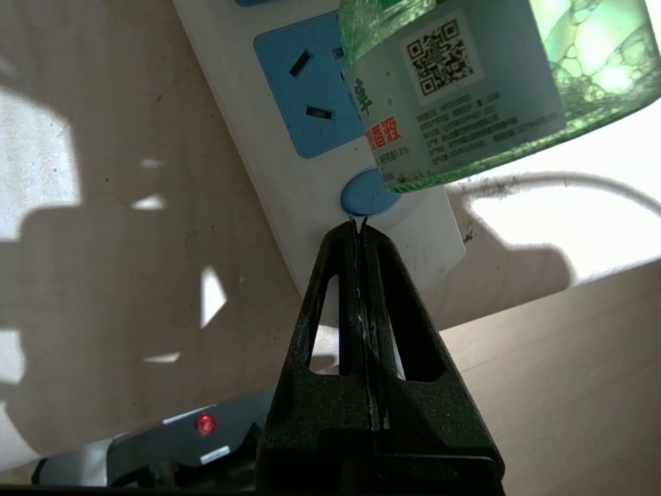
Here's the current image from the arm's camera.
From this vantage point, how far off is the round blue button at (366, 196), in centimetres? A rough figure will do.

About 14 centimetres

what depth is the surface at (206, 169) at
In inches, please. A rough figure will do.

About 5 inches

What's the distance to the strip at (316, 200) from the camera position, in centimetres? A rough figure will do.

About 14 centimetres

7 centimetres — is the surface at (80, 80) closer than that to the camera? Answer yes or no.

No

